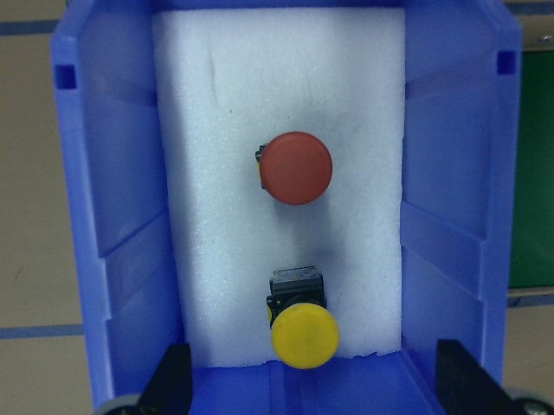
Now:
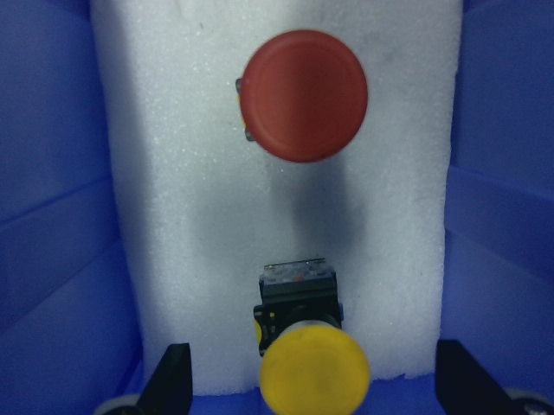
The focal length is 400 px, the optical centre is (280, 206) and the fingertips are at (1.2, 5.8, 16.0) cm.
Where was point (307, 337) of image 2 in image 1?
[300, 310]
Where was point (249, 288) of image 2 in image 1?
[263, 287]
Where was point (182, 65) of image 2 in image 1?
[217, 136]
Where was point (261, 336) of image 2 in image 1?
[271, 316]
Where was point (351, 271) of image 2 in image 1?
[334, 275]
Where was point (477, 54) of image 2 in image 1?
[414, 127]
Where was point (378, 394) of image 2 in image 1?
[357, 366]
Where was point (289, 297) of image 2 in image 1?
[290, 290]
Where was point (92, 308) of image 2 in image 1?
[156, 299]
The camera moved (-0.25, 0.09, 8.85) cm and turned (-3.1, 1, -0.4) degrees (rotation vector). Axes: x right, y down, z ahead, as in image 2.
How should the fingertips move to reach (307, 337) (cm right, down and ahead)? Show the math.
Same point in image 1: (300, 310)
Lens distortion: small
Without the rotation = (300, 310) rotated by (3.1, -1, 0.4) degrees = (292, 287)
Shift in y = 287 - 337 = -50 px
Pixels from centre = 287 - 206 = 81 px
Depth = (focal length · move down - pixels from centre · move ahead) / shift = (400 · 0.09 - 81 · 8.85) / (-50) = (36 - 716.85) / (-50) = -680.85 / (-50) = 13.6 cm
Right of the camera = (x - centre x) · depth / focal length = (307 - 280) · 13.6 / 400 = 0.9 cm
Down from the camera = (y - centre y) · depth / focal length = (337 - 206) · 13.6 / 400 = 4.5 cm
Offset = (right, down, depth) - fingertips = (0.9, 4.5, 13.6) - (1.2, 5.8, 16.0) = (-0.3, -1.3, -2.4) cm
Would the fingertips close on that exact spot? maybe
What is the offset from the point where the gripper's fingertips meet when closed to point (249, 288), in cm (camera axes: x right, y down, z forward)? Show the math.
Same point in image 1: (263, 287)
Lens distortion: small
Without the rotation = (263, 287) rotated by (3.1, -1, 0.4) degrees = (256, 265)
Shift in y = 265 - 288 = -23 px
Pixels from centre = 265 - 206 = 59 px
Depth = (focal length · move down - pixels from centre · move ahead) / shift = (400 · 0.09 - 59 · 8.85) / (-23) = (36 - 522.15) / (-23) = -486.15 / (-23) = 21.1 cm
Right of the camera = (x - centre x) · depth / focal length = (249 - 280) · 21.1 / 400 = -1.6 cm
Down from the camera = (y - centre y) · depth / focal length = (288 - 206) · 21.1 / 400 = 4.3 cm
Offset = (right, down, depth) - fingertips = (-1.6, 4.3, 21.1) - (1.2, 5.8, 16.0) = (-2.8, -1.5, 5.1) cm
Would the fingertips close on that exact spot? no
